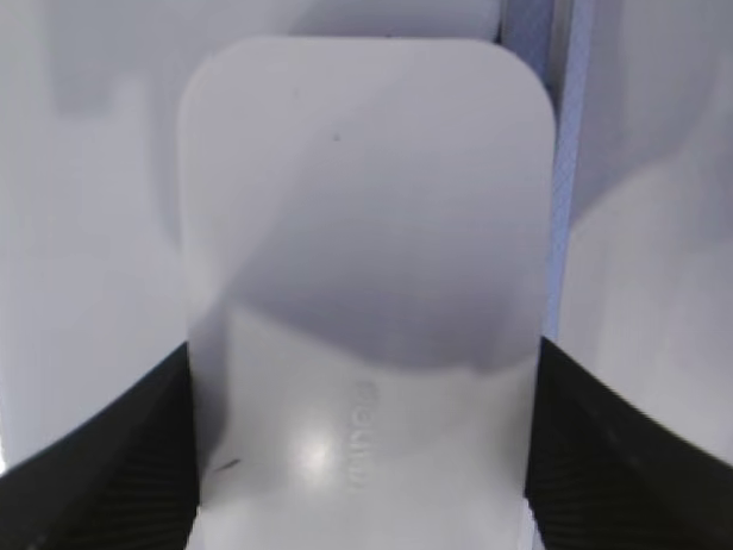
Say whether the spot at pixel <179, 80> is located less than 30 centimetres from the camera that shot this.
Yes
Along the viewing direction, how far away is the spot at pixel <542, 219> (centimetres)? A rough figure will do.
About 9 centimetres
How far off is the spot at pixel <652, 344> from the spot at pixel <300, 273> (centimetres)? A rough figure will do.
About 10 centimetres
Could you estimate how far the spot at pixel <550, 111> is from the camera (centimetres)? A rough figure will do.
About 9 centimetres
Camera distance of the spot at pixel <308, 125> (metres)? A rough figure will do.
About 0.09 metres
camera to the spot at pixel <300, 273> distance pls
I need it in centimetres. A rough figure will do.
About 10 centimetres
